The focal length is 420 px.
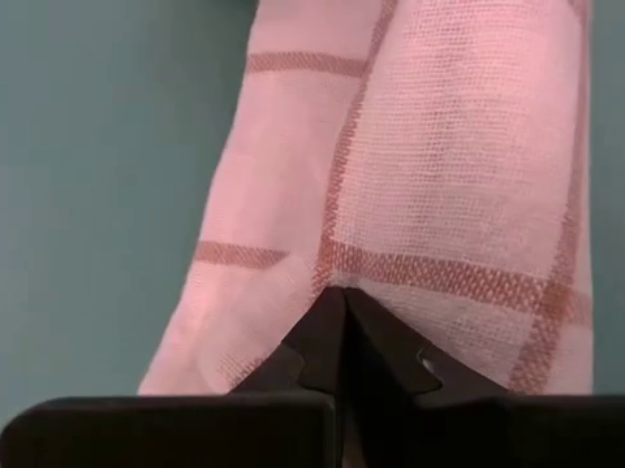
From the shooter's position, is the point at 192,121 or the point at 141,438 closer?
the point at 141,438

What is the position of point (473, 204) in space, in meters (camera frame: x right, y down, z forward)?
(0.037, -0.007, 0.099)

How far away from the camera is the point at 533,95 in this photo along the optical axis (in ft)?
0.333

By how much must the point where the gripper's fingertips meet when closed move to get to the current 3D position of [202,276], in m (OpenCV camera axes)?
(-0.038, -0.009, 0.004)

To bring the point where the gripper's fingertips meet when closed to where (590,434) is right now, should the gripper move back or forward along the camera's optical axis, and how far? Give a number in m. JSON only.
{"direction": "back", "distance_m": 0.073}

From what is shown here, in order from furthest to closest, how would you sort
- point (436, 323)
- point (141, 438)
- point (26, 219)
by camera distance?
point (26, 219), point (436, 323), point (141, 438)

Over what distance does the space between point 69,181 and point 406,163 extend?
0.353 feet

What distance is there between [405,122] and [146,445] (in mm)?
92

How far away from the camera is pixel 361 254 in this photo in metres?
0.104

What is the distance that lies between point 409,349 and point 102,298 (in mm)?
95

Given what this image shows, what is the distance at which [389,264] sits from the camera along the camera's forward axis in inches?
3.99

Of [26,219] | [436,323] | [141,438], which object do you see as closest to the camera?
[141,438]

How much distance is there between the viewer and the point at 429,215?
101 millimetres

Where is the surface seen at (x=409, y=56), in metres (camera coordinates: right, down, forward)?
(0.024, -0.045, 0.108)

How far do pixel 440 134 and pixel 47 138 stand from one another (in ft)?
0.420

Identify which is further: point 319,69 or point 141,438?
point 319,69

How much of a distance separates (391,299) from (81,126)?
11.6 cm

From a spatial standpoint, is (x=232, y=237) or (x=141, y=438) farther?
(x=232, y=237)

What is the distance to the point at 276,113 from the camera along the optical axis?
0.119 metres

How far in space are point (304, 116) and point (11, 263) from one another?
107 millimetres

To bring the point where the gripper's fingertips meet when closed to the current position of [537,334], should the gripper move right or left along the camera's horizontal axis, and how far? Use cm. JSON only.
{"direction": "right", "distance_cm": 4.2}

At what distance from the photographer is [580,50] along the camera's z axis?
0.110 metres

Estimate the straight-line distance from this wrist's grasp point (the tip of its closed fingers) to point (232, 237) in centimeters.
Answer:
3.5

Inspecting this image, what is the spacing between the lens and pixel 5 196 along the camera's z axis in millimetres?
140

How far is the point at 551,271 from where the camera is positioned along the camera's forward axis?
0.314 feet

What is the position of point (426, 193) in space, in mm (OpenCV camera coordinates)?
(27, -10, 102)

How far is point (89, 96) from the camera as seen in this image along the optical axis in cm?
14.1
